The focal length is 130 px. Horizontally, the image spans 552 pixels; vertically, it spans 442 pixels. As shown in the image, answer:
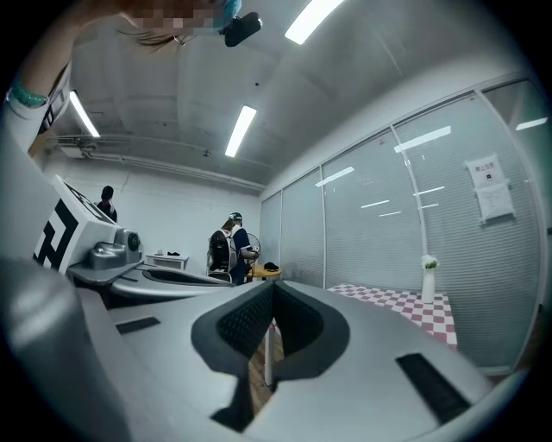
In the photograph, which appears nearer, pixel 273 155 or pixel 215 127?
pixel 215 127

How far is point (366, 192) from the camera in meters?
1.240

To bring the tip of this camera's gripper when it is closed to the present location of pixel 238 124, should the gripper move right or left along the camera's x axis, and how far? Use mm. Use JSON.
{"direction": "left", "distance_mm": 563}

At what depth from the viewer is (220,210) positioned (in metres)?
3.247

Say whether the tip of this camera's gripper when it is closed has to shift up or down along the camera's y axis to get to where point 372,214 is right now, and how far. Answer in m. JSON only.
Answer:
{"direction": "up", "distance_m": 0.074}

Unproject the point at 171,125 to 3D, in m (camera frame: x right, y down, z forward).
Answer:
(-2.552, -2.198, 2.226)

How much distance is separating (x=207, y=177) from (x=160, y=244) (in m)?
1.956

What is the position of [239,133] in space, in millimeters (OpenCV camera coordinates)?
(-600, -1330, 1830)

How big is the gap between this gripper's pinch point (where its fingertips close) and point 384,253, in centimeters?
137.8

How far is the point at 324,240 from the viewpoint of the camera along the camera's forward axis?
163.5 cm

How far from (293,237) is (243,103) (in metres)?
2.731

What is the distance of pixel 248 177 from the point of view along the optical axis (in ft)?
12.357

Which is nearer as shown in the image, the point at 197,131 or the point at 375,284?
the point at 375,284

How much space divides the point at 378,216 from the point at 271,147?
2.946 metres

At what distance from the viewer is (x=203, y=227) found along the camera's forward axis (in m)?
2.980

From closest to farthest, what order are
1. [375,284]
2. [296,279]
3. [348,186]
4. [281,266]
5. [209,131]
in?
[375,284]
[348,186]
[296,279]
[281,266]
[209,131]

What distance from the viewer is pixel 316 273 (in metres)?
1.648

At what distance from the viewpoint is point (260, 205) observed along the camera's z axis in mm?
3746

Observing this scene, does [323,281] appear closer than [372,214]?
No

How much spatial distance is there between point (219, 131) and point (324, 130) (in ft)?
7.786

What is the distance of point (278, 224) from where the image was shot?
2710 mm

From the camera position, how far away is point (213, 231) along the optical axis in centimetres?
305.3

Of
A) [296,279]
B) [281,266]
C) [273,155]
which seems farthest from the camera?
[273,155]

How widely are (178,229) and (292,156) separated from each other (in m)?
3.131

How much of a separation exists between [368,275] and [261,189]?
3.156m

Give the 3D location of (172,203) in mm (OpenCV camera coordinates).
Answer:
(-2579, -330, 2716)

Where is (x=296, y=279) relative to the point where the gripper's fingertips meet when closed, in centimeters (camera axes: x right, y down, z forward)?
(31.9, 95.8, 185.9)
